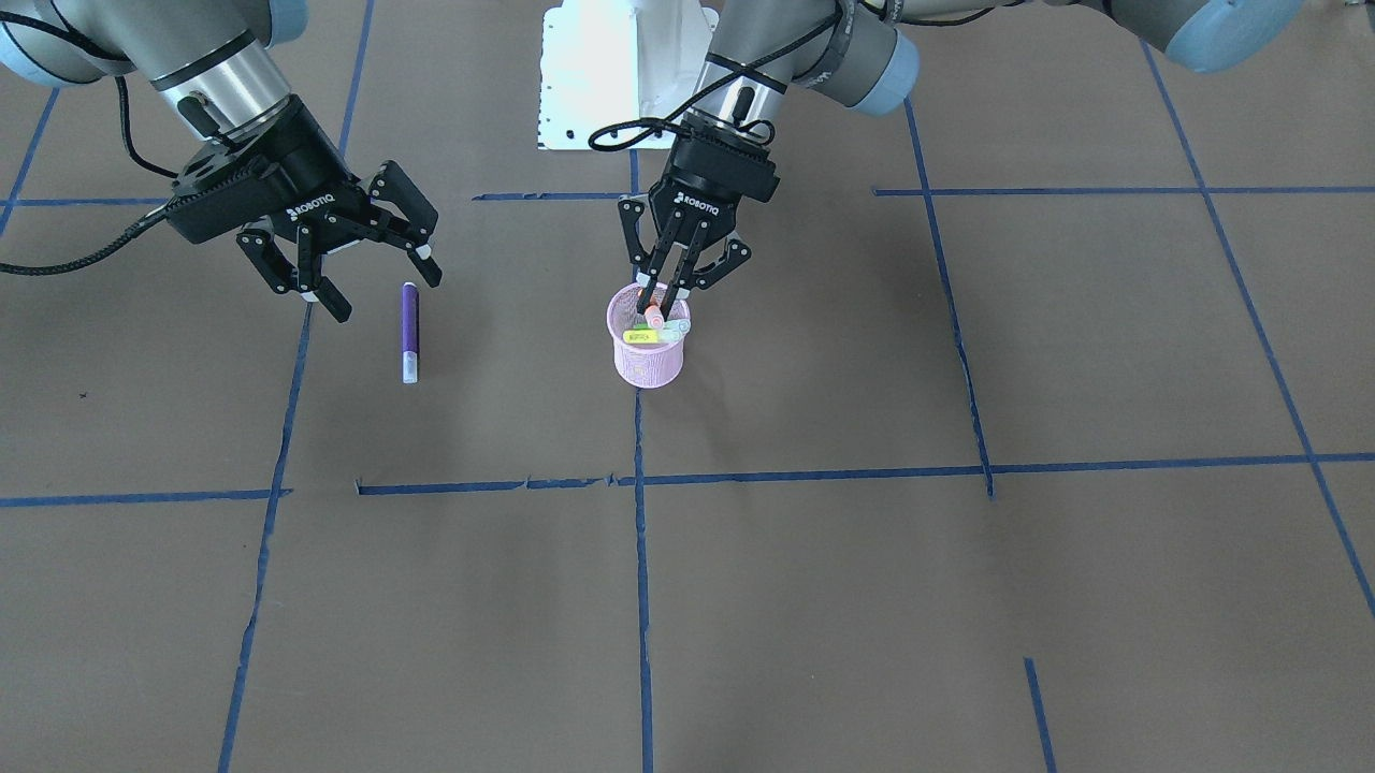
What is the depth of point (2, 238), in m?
0.925
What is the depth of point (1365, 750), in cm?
75.1
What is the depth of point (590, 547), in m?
0.804
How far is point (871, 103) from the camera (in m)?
0.682
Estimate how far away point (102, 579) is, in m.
0.772
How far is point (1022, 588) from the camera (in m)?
0.806
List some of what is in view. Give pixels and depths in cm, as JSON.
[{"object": "purple highlighter pen", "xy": [410, 318], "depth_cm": 89.5}]
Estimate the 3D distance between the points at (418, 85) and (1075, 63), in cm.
98.2
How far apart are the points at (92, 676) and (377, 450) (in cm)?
33.7
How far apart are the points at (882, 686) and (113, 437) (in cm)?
88.4
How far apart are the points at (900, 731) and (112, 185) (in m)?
1.161
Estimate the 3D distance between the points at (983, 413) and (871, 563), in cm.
23.4
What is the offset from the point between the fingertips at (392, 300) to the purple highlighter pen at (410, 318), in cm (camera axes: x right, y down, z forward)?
-7.8, -0.9, 24.9
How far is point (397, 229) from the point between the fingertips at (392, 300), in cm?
6.7
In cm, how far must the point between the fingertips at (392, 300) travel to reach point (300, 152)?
14.6
